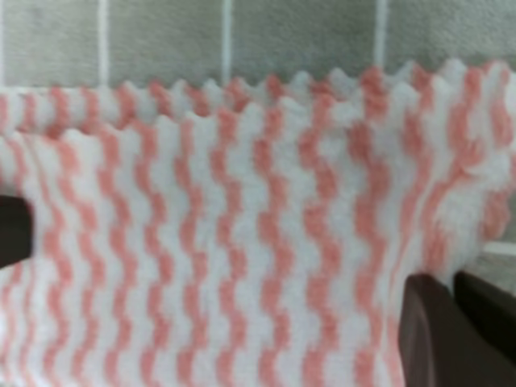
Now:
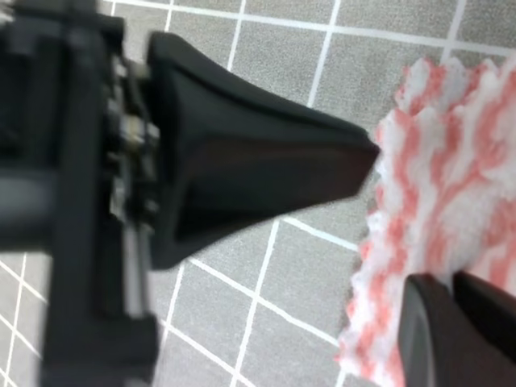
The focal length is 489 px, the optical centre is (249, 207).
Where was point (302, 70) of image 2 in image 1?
out of view
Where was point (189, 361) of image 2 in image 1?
out of view
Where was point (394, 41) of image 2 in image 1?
out of view
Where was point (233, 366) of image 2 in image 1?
out of view
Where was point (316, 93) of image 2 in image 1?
out of view
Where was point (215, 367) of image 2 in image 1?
out of view
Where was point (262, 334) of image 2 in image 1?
out of view
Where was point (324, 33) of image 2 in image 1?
out of view
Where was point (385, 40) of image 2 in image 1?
out of view
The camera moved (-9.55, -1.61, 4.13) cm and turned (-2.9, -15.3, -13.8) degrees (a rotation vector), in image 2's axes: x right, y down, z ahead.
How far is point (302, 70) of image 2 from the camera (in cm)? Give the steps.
Match in image 1: out of view, so can't triangulate
Depth: about 20.2 cm
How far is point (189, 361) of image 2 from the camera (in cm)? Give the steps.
Match in image 1: out of view, so can't triangulate
Depth: about 24.6 cm
